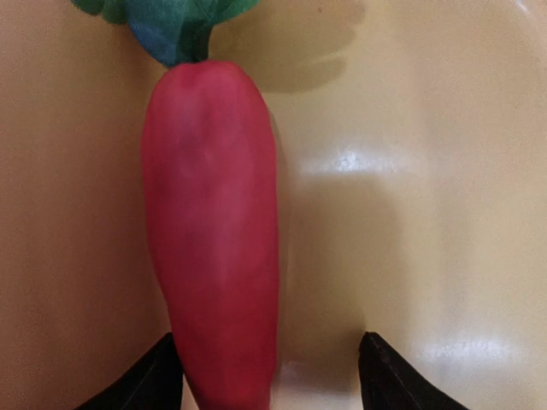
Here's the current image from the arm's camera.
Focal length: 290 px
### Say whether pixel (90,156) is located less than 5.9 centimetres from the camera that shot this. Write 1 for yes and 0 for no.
0

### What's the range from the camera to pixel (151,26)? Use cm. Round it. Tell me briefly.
Measured from the camera, pixel (151,26) is 7 centimetres away.

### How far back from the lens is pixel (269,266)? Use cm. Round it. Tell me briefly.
The camera is separated from pixel (269,266) by 8 centimetres.

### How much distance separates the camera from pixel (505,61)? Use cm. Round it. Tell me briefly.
The z-distance from the camera to pixel (505,61) is 8 centimetres.

